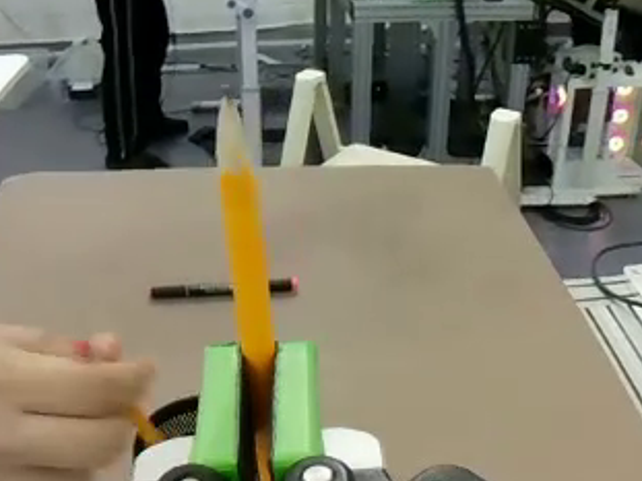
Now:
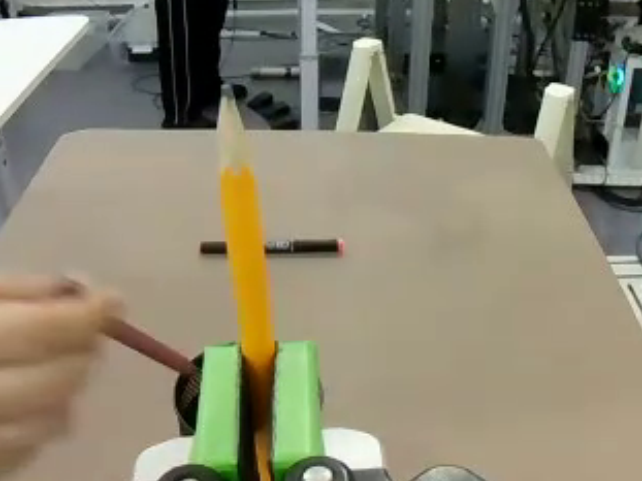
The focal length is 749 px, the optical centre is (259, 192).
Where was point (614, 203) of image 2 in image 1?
[560, 222]
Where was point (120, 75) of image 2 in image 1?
[61, 113]
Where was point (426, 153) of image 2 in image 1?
[376, 184]
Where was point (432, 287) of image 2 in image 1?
[391, 323]
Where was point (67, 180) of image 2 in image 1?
[12, 225]
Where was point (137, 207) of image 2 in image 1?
[85, 251]
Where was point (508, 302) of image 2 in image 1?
[469, 333]
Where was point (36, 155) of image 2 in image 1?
out of view
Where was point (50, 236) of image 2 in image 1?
out of view
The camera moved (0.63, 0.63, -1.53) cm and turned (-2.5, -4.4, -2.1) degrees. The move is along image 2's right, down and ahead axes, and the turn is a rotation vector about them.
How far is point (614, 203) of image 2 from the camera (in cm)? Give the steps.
Match in image 1: (560, 222)
Lens distortion: too large to triangulate
Depth by eye ≈ 262.2 cm
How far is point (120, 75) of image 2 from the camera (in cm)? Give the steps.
Match in image 1: (61, 113)
Lens distortion: small
With the camera's turn undone = (61, 113) rotated by (2.5, 4.4, 2.1) degrees = (124, 75)
Shift in x = 124 − 120 = 4 px, too small to triangulate
Depth by eye ≈ 375.8 cm
